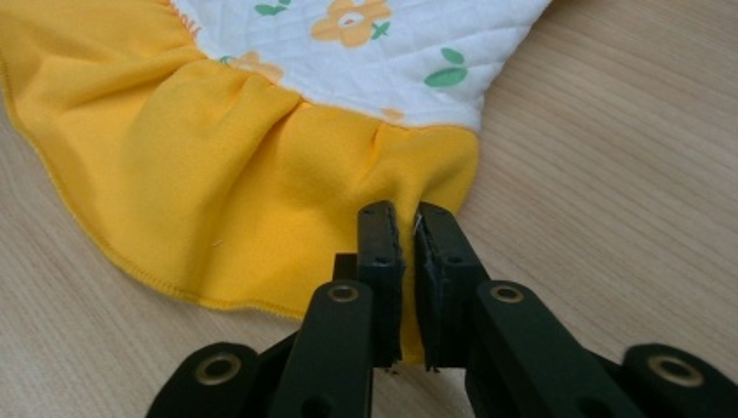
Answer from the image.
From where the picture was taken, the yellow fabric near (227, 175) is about 0.104 m away.
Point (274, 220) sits 0.107 m from the camera.
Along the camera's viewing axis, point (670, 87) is 0.141 m out.
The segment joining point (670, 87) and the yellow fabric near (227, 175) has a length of 0.161 m.
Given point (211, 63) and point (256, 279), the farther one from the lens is point (211, 63).
